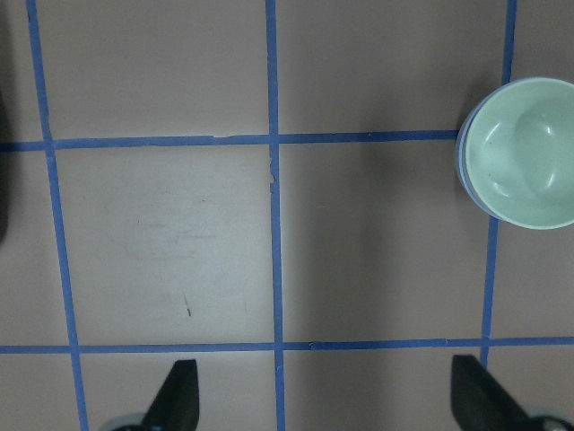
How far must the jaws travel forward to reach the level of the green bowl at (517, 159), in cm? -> About 28.1 cm.
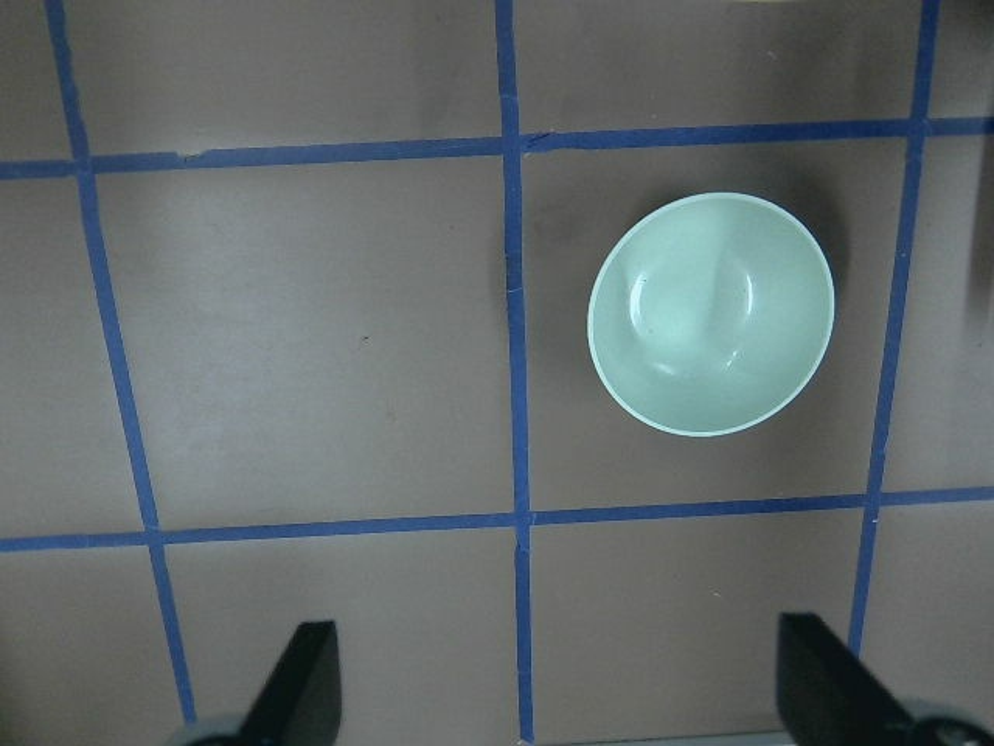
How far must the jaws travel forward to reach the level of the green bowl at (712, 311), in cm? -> About 28.6 cm.
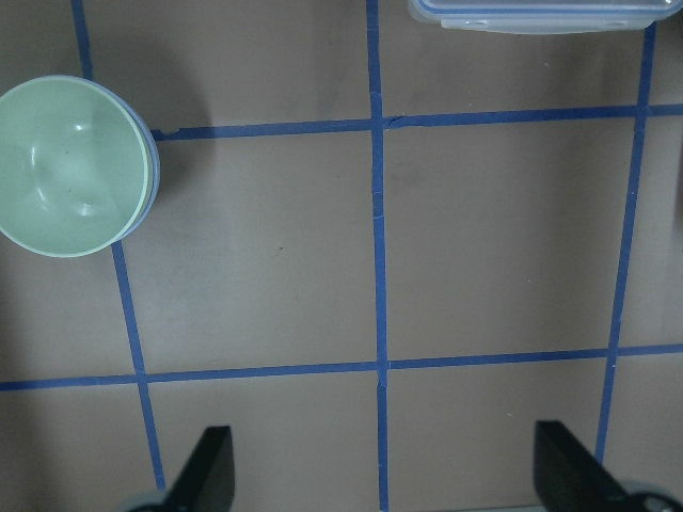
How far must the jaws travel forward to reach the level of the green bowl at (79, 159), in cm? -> About 28.2 cm.
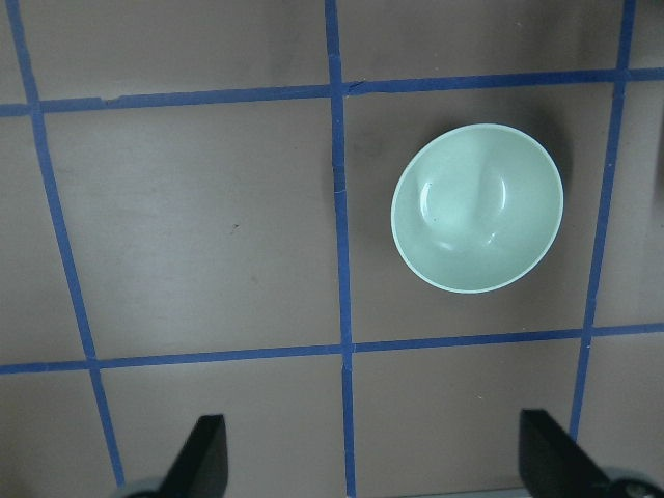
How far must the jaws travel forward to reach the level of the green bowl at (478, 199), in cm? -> About 26.8 cm.
